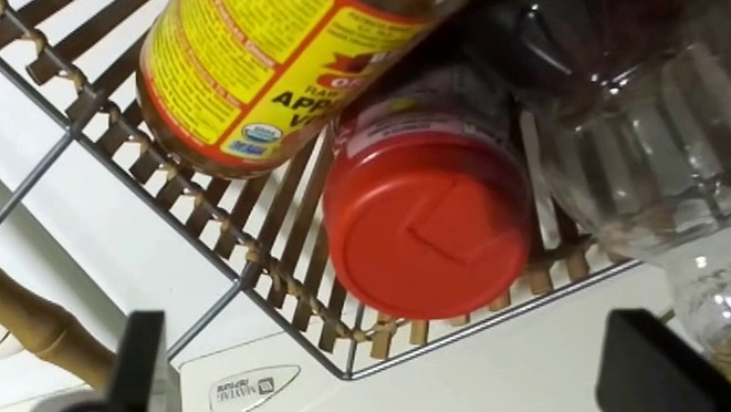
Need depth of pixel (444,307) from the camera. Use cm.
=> Around 26.0 centimeters.
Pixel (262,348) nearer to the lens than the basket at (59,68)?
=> No.
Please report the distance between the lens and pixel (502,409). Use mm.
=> Somewhere near 434 millimeters.
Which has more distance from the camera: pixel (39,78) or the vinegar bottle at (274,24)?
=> Pixel (39,78) is farther.
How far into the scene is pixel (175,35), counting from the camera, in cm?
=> The camera is 25.6 centimeters from pixel (175,35).
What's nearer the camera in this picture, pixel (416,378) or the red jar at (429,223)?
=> The red jar at (429,223), it seems.
